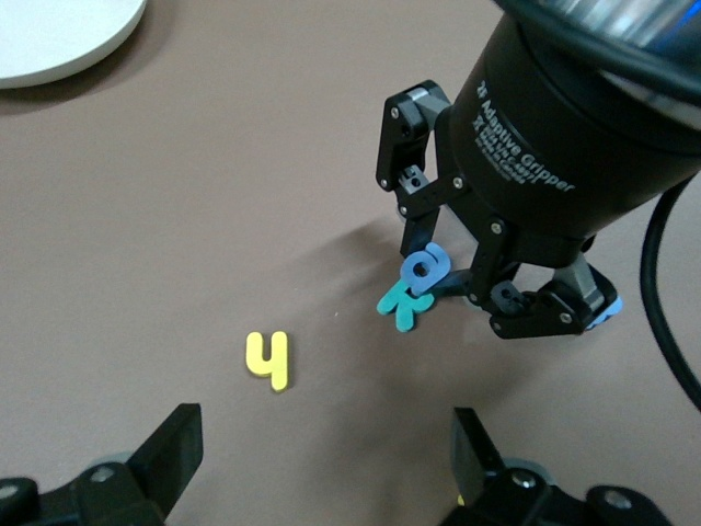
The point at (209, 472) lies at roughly 0.226 metres from the camera.
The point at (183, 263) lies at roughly 0.270 metres from the camera.
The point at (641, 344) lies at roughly 0.273 metres from the camera.
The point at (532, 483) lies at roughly 0.102 metres from the camera.
